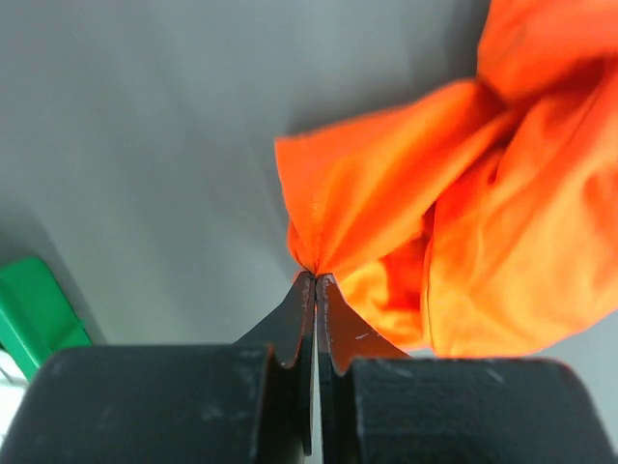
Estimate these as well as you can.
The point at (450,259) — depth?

187 mm

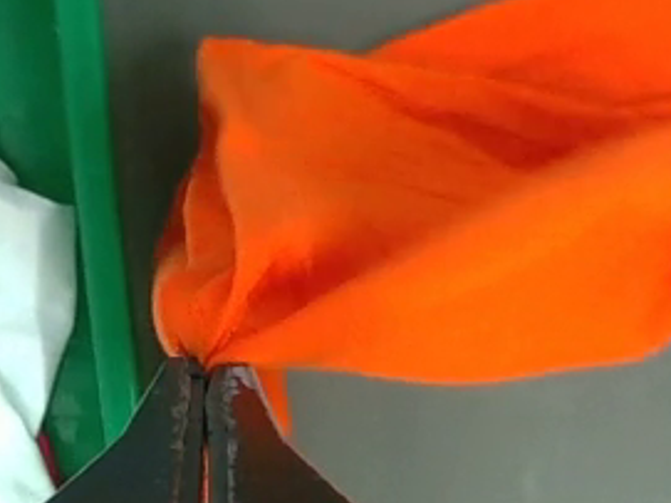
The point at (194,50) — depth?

333 mm

